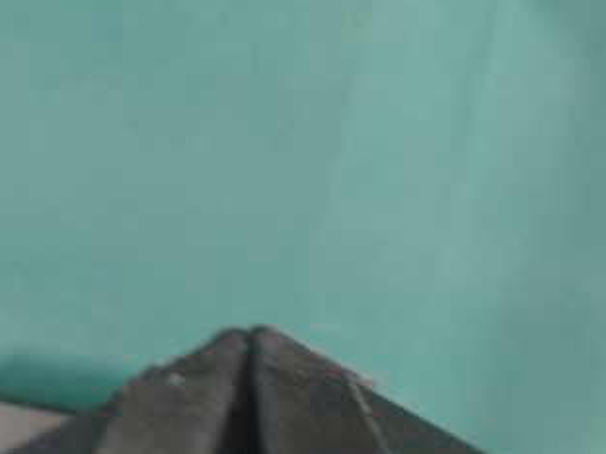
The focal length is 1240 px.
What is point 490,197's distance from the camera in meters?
0.43

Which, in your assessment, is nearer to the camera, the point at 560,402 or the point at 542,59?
the point at 560,402

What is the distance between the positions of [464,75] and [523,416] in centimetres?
28.6

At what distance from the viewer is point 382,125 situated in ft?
1.39

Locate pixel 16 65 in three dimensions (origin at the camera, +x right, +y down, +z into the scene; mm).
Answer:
(-93, -53, 402)

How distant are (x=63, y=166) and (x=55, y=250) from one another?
0.093 ft

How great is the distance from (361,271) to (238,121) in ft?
0.22

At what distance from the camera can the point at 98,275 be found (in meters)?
0.42

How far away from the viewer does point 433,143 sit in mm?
426

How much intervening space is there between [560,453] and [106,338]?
30.2 cm

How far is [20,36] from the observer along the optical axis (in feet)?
1.32

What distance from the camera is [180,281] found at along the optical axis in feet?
1.38

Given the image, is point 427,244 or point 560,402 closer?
point 560,402

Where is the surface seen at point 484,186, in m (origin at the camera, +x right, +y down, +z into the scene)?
(0.062, -0.014, 0.431)

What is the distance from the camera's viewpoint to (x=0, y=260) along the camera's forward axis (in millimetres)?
412

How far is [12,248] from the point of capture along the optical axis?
0.41 metres

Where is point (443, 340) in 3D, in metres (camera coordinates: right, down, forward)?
(0.049, 0.040, 0.438)

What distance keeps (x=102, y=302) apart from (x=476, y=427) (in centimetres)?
14.0

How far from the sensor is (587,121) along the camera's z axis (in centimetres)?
43.2

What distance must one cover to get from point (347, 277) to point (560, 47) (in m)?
0.10
